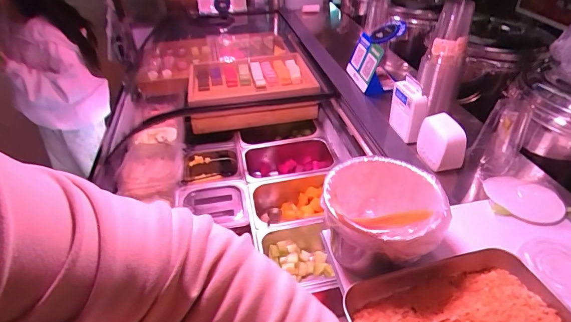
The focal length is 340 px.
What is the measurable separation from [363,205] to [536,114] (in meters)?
0.49

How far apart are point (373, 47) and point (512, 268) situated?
0.67m

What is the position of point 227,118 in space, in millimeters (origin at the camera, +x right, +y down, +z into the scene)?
(-172, -125, 1014)

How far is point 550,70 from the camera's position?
77.7cm

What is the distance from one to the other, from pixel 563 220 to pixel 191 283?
2.016 ft

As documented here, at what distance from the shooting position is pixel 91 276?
8.41 inches

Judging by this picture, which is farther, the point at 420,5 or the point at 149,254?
the point at 420,5

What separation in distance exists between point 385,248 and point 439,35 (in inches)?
22.87

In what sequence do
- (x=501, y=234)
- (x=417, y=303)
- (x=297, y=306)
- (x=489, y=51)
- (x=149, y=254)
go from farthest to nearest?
1. (x=489, y=51)
2. (x=501, y=234)
3. (x=417, y=303)
4. (x=297, y=306)
5. (x=149, y=254)

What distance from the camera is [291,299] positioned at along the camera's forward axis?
0.27 metres

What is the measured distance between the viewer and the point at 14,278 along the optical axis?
0.619 feet

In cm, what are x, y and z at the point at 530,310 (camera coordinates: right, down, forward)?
(29.7, 18.1, 41.8)

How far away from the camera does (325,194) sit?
18.50 inches

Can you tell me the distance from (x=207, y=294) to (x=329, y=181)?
0.28 metres

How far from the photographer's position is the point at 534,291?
0.44 m

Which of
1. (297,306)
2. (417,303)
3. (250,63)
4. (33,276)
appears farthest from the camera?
(250,63)

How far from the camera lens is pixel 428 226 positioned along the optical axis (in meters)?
0.42

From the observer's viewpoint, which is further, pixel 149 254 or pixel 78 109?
pixel 78 109

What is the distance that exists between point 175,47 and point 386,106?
2.830ft

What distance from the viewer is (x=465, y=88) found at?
1037 mm

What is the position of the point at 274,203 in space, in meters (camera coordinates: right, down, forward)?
(-0.029, 0.115, 0.928)

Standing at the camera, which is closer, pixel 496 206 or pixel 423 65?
pixel 496 206

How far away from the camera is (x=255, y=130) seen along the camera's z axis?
43.47 inches
